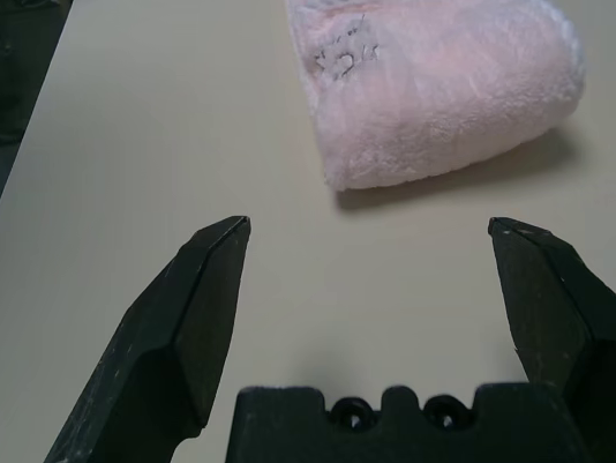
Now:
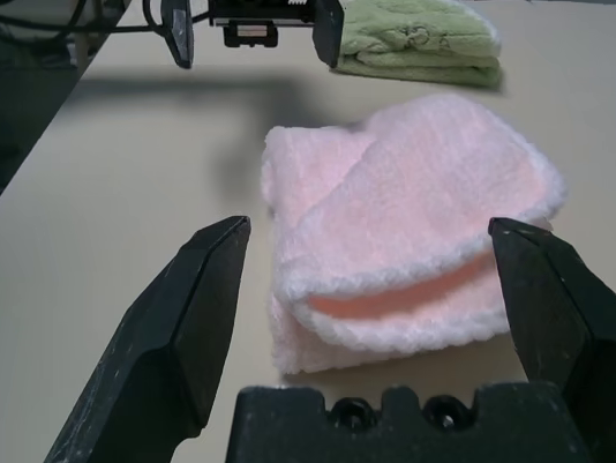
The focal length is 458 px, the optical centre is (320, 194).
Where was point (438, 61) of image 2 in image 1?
out of view
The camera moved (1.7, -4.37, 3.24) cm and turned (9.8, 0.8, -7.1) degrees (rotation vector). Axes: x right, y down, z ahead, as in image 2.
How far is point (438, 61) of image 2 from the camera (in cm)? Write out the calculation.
Same point in image 1: out of view, so can't triangulate
Depth by eye: about 42.9 cm
